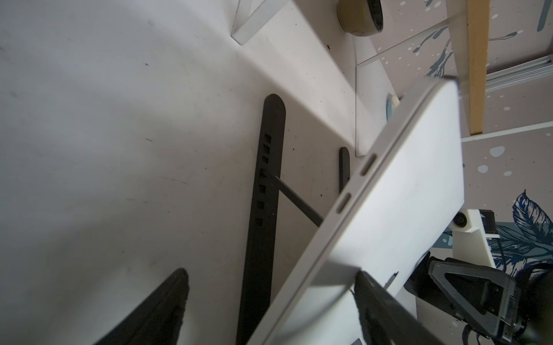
Q: With the surface at [55, 13] as zero, what's the depth of the surface at [279, 206] in millimetres? Leave out the unit.
A: 99
Q: Measure the surface at [70, 172] to the surface at [103, 299], straight line. I need it in millimetres. Leave out the unit.
A: 60
Q: Check whether the camera can see a black folding stand. True or false?
A: True.
